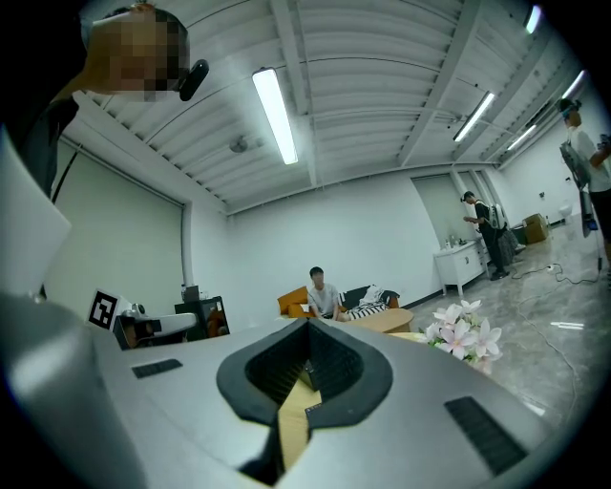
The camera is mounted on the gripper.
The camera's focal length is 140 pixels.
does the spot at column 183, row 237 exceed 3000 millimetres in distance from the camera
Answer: No
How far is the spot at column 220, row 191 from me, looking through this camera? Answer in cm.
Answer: I'd say 239.5 centimetres.
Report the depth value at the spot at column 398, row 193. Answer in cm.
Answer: 263.4 centimetres or so.
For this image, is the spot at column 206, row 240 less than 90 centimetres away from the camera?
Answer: No
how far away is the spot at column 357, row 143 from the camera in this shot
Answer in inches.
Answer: Close to 80.8 inches.
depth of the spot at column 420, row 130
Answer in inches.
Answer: 62.6 inches, roughly.
